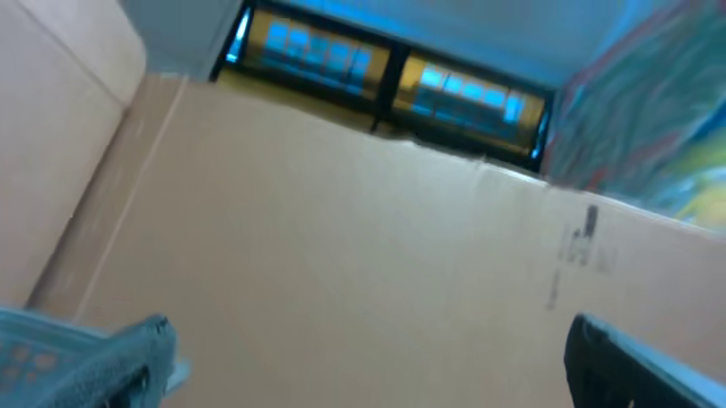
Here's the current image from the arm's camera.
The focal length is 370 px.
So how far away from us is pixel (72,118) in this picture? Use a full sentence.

The distance between the lens and pixel (72,118) is 0.662 meters.

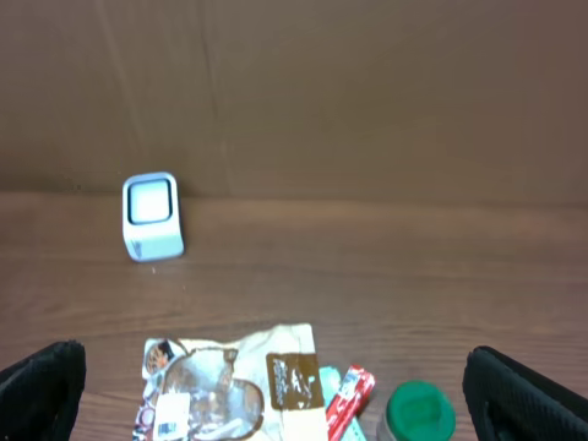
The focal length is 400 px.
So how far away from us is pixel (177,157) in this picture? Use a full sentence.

The distance between the lens and pixel (177,157) is 0.703 meters.

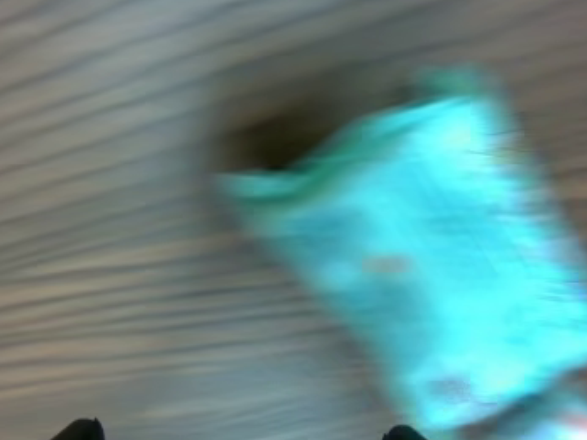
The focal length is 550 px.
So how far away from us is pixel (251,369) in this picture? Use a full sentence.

The distance between the lens and pixel (251,369) is 0.209 meters.

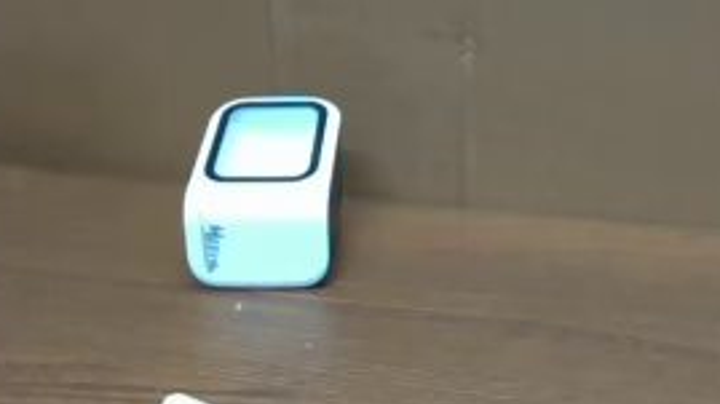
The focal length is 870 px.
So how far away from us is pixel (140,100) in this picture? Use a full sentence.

The distance between the lens and pixel (140,100) is 0.731 meters.

